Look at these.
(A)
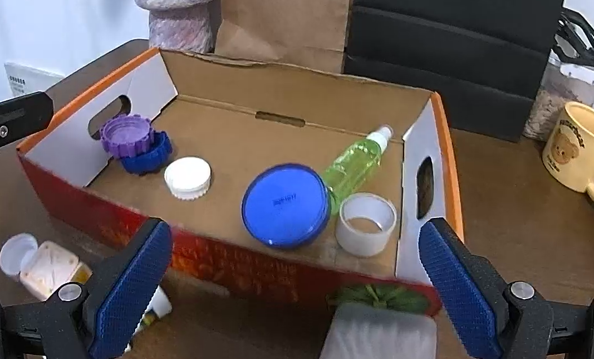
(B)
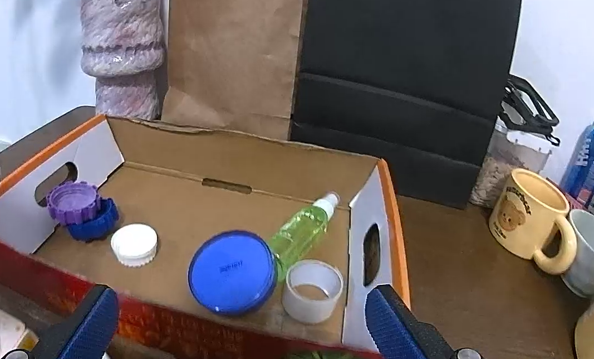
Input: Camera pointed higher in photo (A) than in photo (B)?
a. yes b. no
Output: b
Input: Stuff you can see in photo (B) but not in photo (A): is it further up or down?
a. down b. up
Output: b
